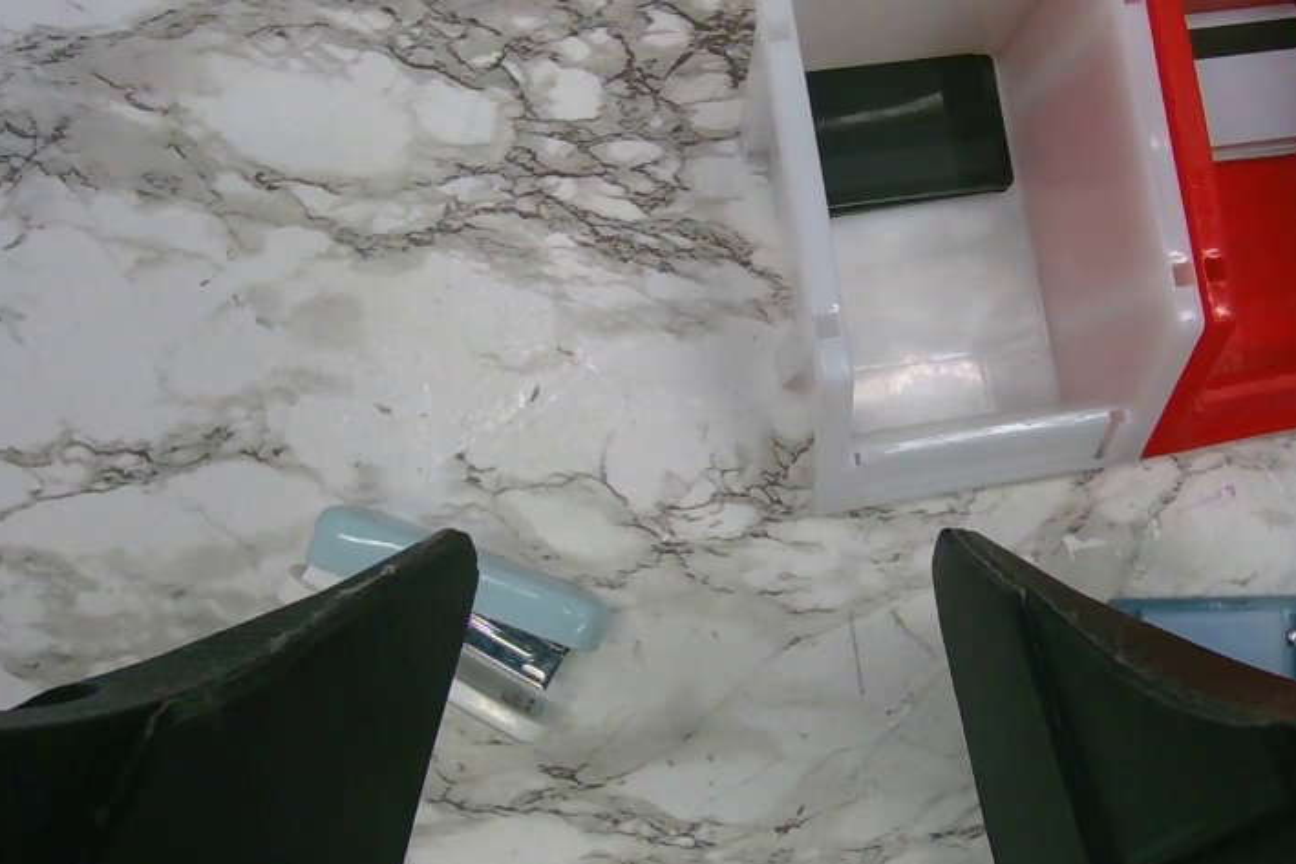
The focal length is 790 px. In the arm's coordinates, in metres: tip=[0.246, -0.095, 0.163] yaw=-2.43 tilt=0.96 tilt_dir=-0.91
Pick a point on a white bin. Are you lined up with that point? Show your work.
White bin: at (993, 337)
Spot straight below the gripper: (691, 533)
Error right in the picture ~ 0.118 m
Error up in the picture ~ 0.077 m
Picture right, in the arm's axes = (cos(yaw), sin(yaw)) = (cos(-2.43), sin(-2.43)) = (-0.757, -0.653)
Picture up, in the arm's axes = (-sin(yaw), cos(yaw)) = (0.653, -0.757)
Move = error right * picture right + error up * picture up = 0.118 * (-0.757, -0.653) + 0.077 * (0.653, -0.757) = (-0.039, -0.135) m
New position = tip + move = (0.246, -0.095) + (-0.039, -0.135) = (0.207, -0.230) m
Distance to move = sqrt((-0.039)**2 + (-0.135)**2) = 0.141 m
Lined up (within 0.02 m)? 0.141 >= 0.02, so no
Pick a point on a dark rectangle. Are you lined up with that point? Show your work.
Dark rectangle: at (907, 114)
Spot straight below the gripper: (691, 533)
Error right in the picture ~ 0.082 m
Error up in the picture ~ 0.162 m
Picture right, in the arm's axes = (cos(yaw), sin(yaw)) = (cos(-2.43), sin(-2.43)) = (-0.757, -0.653)
Picture up, in the arm's axes = (-sin(yaw), cos(yaw)) = (0.653, -0.757)
Move = error right * picture right + error up * picture up = 0.082 * (-0.757, -0.653) + 0.162 * (0.653, -0.757) = (0.044, -0.176) m
New position = tip + move = (0.246, -0.095) + (0.044, -0.176) = (0.290, -0.271) m
Distance to move = sqrt(0.044**2 + (-0.176)**2) = 0.181 m
Lined up (within 0.02 m)? 0.181 >= 0.02, so no
